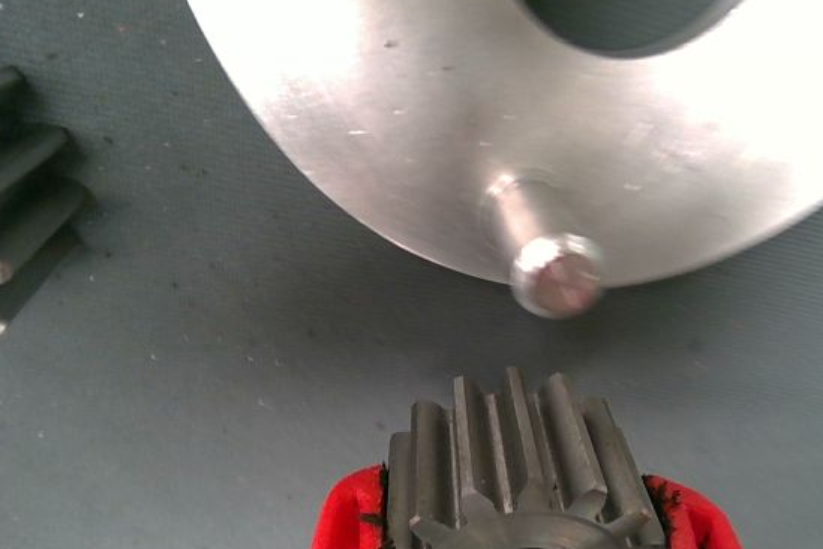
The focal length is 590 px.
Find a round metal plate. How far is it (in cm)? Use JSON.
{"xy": [408, 95], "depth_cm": 9.5}
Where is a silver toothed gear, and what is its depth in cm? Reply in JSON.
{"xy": [522, 519], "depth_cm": 7.7}
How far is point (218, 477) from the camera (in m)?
0.152
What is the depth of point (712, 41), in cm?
9.8
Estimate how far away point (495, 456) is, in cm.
8.2
